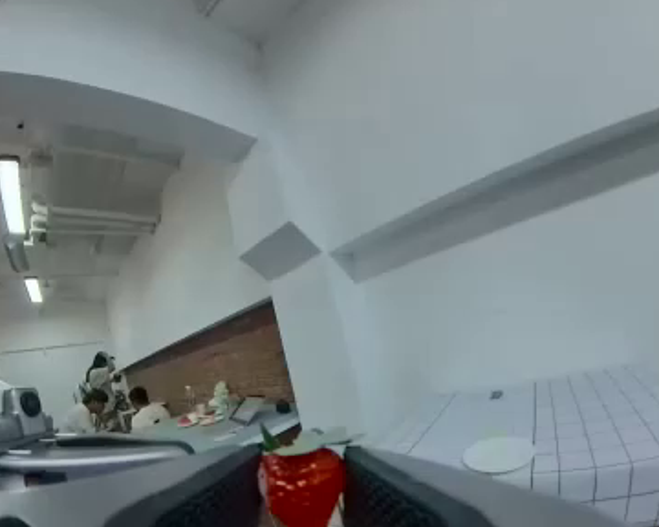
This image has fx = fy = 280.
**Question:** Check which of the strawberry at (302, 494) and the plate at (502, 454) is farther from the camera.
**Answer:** the plate

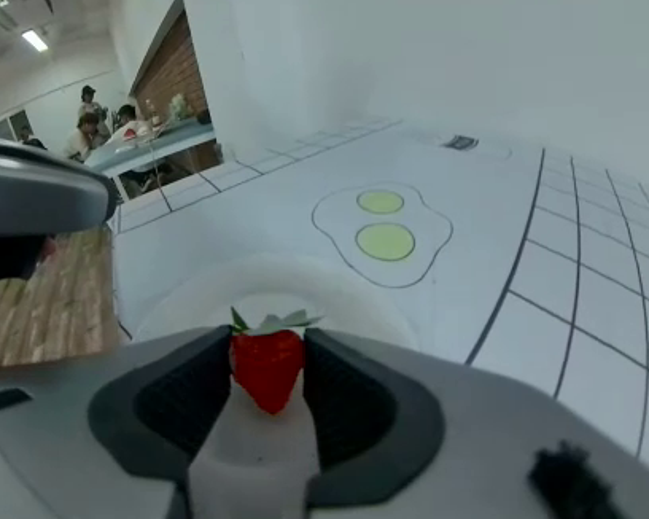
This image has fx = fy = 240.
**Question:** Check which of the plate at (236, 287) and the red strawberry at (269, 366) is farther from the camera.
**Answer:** the plate

